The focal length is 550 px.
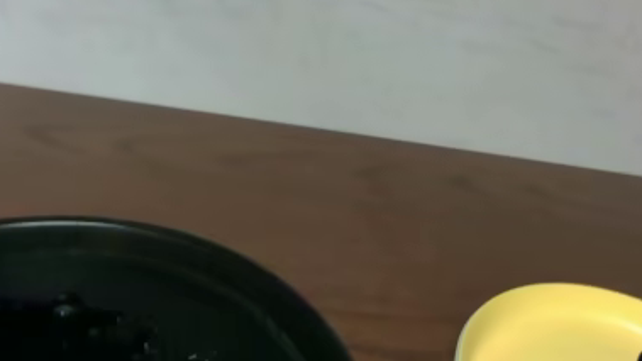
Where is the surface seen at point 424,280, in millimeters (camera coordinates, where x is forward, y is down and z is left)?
(397, 73, -76)

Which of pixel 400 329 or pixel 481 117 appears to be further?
pixel 481 117

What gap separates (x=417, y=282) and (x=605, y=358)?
0.428 feet

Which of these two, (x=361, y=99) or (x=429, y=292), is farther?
(x=361, y=99)

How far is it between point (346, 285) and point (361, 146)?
0.777 ft

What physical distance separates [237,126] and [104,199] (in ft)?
0.625

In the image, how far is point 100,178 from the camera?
0.478 meters

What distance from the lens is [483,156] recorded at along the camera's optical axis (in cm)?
60.2

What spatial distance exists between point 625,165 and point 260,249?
0.446 m

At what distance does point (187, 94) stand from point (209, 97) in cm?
2.5

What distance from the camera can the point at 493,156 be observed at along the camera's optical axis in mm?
605

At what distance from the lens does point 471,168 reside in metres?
0.573

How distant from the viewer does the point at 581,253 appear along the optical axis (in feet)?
1.472

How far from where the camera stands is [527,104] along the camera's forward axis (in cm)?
59.3

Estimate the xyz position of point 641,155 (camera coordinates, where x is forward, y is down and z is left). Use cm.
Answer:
(60.1, -2.8, -35.9)

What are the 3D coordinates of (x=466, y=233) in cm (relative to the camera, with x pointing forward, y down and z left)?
(46.0, 4.5, -12.4)

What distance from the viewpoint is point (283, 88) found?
61.1 centimetres

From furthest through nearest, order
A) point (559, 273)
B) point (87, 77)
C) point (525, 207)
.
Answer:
point (87, 77) > point (525, 207) > point (559, 273)

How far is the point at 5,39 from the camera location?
0.615 metres

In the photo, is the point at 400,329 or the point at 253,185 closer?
the point at 400,329

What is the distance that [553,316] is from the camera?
33.5 cm

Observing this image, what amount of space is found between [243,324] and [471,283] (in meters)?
0.172

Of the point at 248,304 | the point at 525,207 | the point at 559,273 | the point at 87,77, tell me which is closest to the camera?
the point at 248,304
